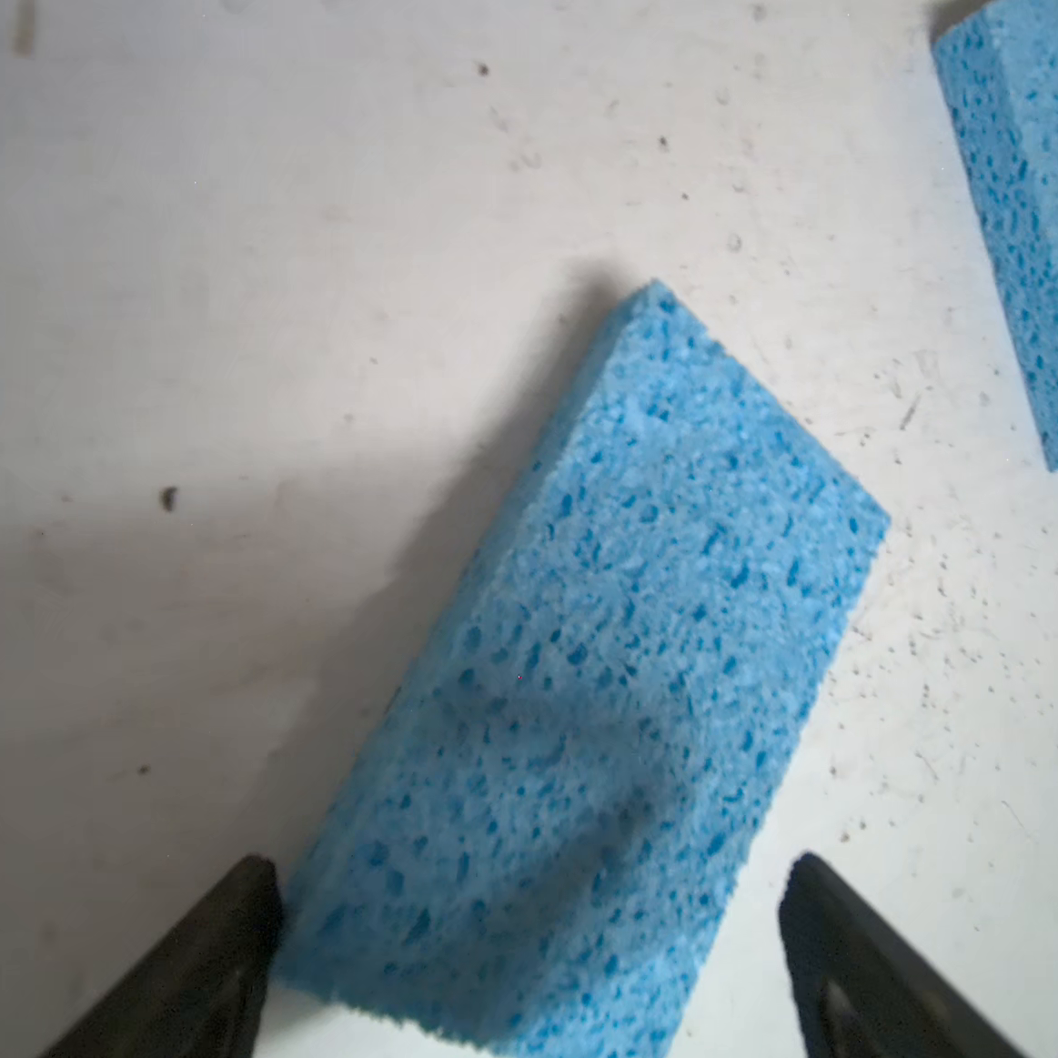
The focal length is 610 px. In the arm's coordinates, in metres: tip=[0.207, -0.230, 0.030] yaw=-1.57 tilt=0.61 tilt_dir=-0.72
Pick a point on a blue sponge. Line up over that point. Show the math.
Blue sponge: at (591, 680)
Going straight down, the gripper lands at: (506, 869)
Gap right in the image: about 0.016 m
Gap up in the image: about 0.027 m
Image right, in the arm's axes = (cos(yaw), sin(yaw)) = (cos(-1.57), sin(-1.57)) = (0.001, -1.000)
Image up, in the arm's axes = (-sin(yaw), cos(yaw)) = (1.000, 0.001)
Move = gap right * image right + gap up * image up = 0.016 * (0.001, -1.000) + 0.027 * (1.000, 0.001) = (0.027, -0.016) m
New position = tip + move = (0.207, -0.230) + (0.027, -0.016) = (0.234, -0.246) m
Distance to move = sqrt(0.027^2 + (-0.016)^2) = 0.031 m
Lined up before the move (within 0.02 m)? 0.031 >= 0.02, so no
